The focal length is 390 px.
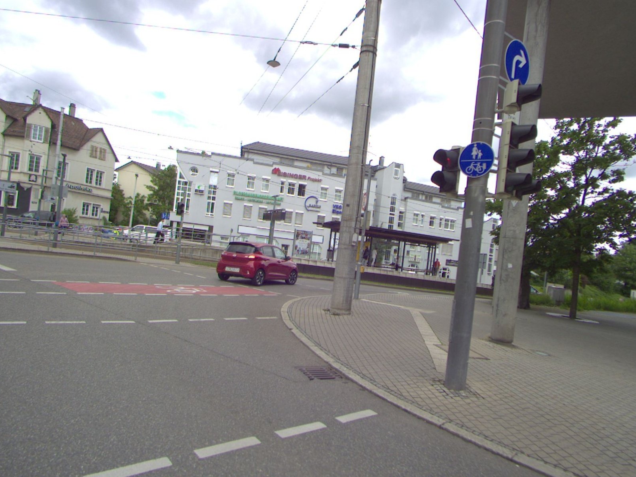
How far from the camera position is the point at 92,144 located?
4670 centimetres

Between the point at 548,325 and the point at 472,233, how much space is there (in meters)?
46.0

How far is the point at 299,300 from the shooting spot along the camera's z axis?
11.0m

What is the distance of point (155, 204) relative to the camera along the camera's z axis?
54.3m

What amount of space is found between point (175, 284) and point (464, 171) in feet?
29.6

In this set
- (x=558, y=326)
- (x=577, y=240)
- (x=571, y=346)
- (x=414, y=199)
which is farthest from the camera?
(x=414, y=199)

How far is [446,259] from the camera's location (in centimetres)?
5456

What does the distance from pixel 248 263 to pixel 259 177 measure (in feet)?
108

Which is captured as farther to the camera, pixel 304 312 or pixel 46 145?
pixel 46 145

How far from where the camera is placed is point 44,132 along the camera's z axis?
41719mm

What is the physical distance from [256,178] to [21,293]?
38.5m

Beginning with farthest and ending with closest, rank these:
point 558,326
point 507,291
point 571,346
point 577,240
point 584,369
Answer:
point 577,240, point 558,326, point 571,346, point 507,291, point 584,369

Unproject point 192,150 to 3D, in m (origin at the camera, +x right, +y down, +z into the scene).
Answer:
(-14.29, -9.57, 44.92)

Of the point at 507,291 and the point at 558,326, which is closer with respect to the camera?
the point at 507,291

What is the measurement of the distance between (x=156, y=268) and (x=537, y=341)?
13.1 meters

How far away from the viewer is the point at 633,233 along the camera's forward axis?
15503mm

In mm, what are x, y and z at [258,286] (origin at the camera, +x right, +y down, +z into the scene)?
(-2078, 1614, 13564)

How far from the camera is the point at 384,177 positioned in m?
49.5

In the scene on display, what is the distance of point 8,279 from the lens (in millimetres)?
8494

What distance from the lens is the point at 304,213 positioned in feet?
151

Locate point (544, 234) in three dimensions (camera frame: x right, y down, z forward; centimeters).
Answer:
(985, -17, 1711)

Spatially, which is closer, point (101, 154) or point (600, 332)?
point (600, 332)

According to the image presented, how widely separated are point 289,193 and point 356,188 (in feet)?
136
